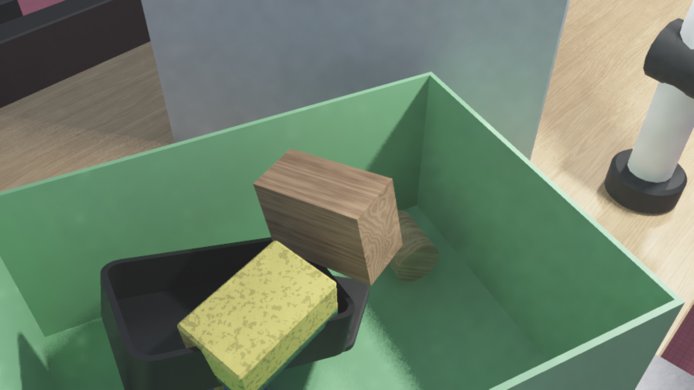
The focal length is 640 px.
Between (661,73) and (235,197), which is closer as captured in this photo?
(235,197)

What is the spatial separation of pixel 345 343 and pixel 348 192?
0.114 meters

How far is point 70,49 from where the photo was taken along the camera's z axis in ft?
5.201

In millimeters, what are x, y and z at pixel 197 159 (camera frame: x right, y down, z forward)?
(-125, -29, 533)

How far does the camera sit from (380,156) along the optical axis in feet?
2.071

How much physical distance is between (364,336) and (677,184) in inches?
15.01

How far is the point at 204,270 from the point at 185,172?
0.086m

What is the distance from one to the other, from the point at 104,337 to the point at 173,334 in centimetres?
15.5

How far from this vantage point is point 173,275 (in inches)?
19.56

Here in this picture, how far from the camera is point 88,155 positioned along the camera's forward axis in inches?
30.63

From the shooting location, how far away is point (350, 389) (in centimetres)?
54.0

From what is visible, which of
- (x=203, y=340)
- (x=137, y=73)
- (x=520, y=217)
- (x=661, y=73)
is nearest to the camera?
(x=203, y=340)

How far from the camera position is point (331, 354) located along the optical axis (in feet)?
1.537

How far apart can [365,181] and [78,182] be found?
0.224 metres

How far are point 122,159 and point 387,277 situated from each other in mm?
274

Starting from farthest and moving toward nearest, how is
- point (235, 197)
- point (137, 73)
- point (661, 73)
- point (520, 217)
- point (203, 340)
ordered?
point (137, 73), point (661, 73), point (235, 197), point (520, 217), point (203, 340)

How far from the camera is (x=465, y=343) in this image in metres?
0.573

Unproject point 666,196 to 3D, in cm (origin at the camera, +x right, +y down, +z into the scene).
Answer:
(34.0, 0.2, 68.0)

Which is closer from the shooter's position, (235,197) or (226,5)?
(235,197)

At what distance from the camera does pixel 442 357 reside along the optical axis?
22.14 inches

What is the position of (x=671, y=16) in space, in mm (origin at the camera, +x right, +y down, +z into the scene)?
(528, -290, 1038)

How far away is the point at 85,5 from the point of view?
5.187 feet
